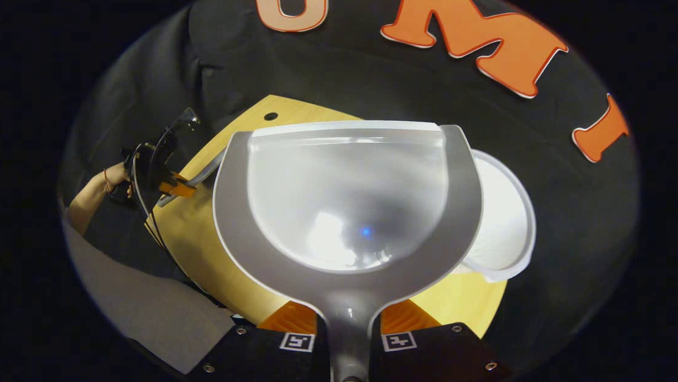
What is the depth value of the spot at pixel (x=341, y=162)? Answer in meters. Looks like 0.171 meters.
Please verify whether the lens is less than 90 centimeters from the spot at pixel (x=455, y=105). Yes.
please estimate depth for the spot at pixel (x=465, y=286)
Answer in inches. Maybe 15.1 inches.
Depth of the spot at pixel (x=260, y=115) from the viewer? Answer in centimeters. Its depth is about 67.9 centimeters.
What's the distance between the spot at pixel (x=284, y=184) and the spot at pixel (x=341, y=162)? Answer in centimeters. ~5.5 centimeters
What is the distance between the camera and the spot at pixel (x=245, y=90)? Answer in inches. Around 24.6 inches.
